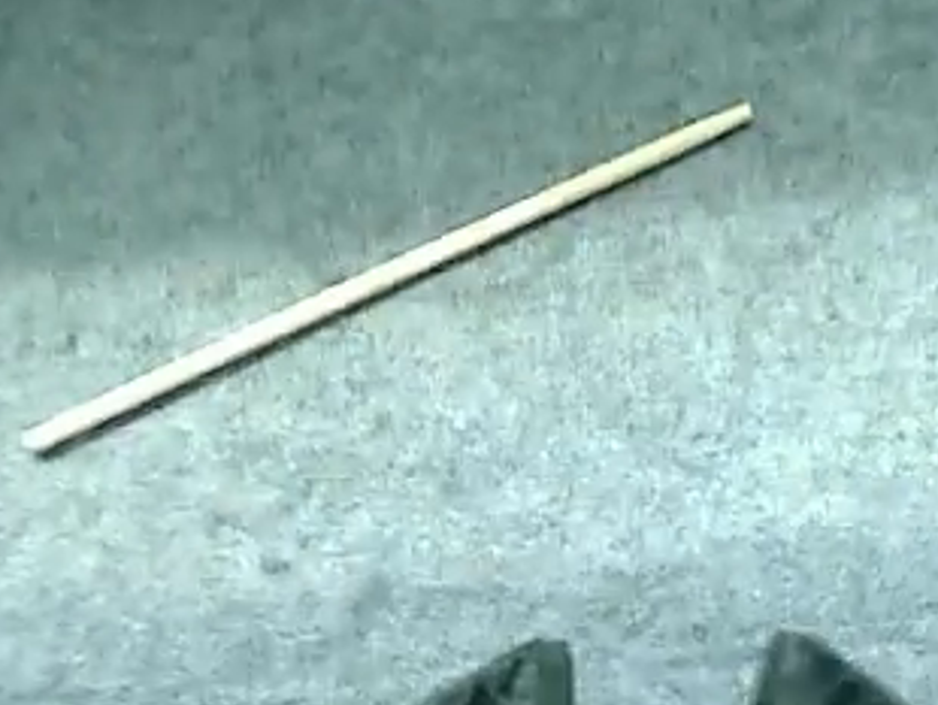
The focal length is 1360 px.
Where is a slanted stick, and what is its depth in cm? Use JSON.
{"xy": [476, 234], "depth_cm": 33.9}
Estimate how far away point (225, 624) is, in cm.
31.6
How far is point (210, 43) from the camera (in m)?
0.351
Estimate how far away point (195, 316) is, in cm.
33.3
